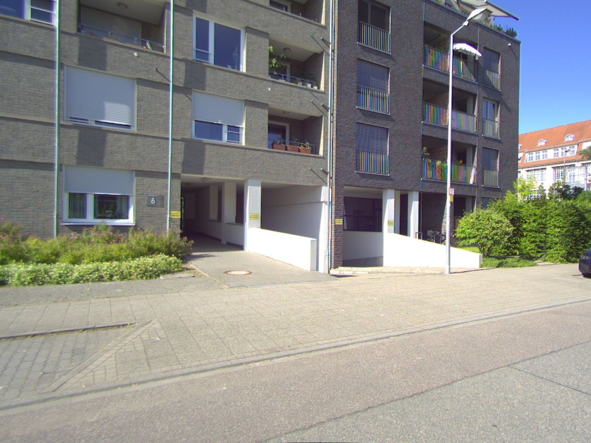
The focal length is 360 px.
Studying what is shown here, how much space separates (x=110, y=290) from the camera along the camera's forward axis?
7.42 meters

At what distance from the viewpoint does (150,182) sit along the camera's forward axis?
13343 mm

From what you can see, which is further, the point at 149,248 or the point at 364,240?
the point at 364,240

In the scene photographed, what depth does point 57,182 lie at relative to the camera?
12.1 metres

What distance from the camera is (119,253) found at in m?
10.2

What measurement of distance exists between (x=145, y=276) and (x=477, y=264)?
446 inches

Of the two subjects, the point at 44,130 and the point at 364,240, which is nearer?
the point at 44,130

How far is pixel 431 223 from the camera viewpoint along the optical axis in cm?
2066

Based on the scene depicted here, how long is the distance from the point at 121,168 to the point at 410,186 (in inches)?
522

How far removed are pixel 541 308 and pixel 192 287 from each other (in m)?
7.02

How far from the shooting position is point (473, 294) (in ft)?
25.1

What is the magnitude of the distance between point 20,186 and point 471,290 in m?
13.1

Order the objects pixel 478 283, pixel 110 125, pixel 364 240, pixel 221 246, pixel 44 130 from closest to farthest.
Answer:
pixel 478 283
pixel 44 130
pixel 110 125
pixel 221 246
pixel 364 240

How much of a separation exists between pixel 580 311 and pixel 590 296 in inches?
87.2

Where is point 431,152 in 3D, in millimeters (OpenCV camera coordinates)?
(8054, -3940, 21042)

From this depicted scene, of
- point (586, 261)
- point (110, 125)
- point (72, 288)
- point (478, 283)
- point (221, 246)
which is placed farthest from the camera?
point (221, 246)

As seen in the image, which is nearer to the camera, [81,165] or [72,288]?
[72,288]

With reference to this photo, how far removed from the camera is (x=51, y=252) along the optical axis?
394 inches

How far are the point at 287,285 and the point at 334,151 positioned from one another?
968 cm

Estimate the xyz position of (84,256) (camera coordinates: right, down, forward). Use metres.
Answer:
(-5.32, 0.84, 9.65)

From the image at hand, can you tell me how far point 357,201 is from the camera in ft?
86.3

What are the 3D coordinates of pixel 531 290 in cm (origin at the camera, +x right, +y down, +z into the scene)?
(556, 157, 818)

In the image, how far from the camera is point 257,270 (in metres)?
10.1
